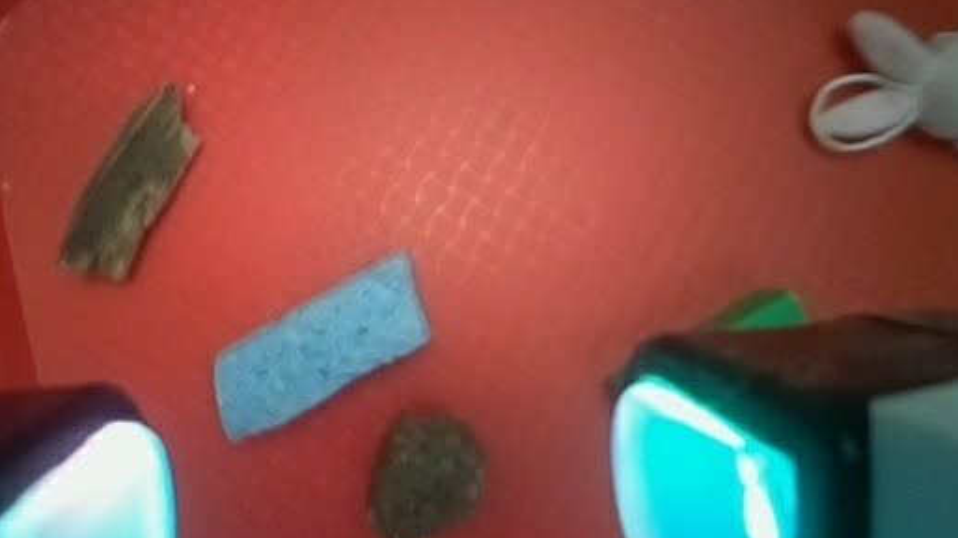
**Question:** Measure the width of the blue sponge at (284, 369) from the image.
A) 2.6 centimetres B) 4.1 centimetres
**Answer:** A) 2.6 centimetres

